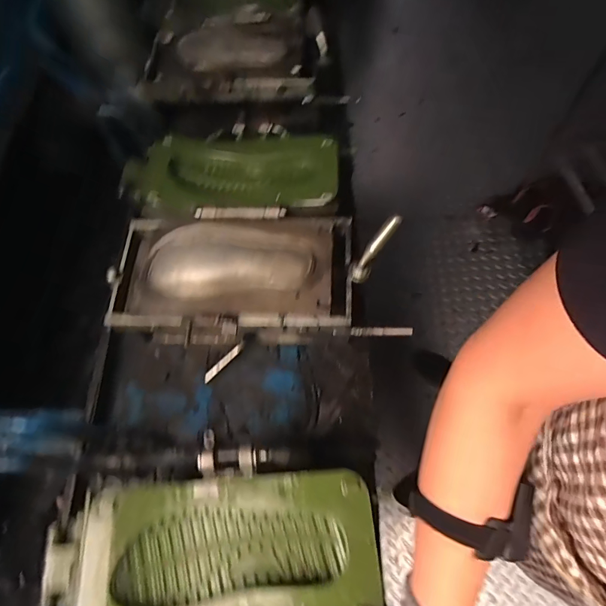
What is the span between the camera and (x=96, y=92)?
149.2 cm

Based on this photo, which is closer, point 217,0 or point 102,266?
point 217,0

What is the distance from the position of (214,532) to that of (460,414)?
37.7cm

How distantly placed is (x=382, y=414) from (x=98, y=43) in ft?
5.51

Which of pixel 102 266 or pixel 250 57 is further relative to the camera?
pixel 102 266

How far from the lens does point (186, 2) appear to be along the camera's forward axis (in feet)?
3.43

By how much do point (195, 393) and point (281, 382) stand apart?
16.1 centimetres

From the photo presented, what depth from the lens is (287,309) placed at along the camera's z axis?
60.1 centimetres

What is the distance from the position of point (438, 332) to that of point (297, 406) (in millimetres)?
910

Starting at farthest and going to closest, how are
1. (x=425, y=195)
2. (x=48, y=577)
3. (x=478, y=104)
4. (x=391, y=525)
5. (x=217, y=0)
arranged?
(x=478, y=104), (x=425, y=195), (x=391, y=525), (x=217, y=0), (x=48, y=577)

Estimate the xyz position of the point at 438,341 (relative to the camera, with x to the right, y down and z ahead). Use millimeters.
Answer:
(498, 142, 1421)

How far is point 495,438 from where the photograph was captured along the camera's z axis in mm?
293

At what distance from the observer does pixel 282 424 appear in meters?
0.67

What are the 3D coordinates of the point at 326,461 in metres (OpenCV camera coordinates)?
(0.039, 0.260, 0.634)

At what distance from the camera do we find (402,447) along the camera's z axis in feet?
4.28

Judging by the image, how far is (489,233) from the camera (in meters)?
1.60

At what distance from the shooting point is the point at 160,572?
478 mm

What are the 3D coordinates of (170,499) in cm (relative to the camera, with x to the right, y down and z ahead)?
(-17.5, 25.8, 50.8)

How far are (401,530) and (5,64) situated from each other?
80.59 inches

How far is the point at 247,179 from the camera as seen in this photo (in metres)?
0.77

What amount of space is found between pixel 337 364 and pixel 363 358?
0.168 ft

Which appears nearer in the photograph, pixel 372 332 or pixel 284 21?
pixel 372 332

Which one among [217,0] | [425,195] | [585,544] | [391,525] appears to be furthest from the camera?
[425,195]
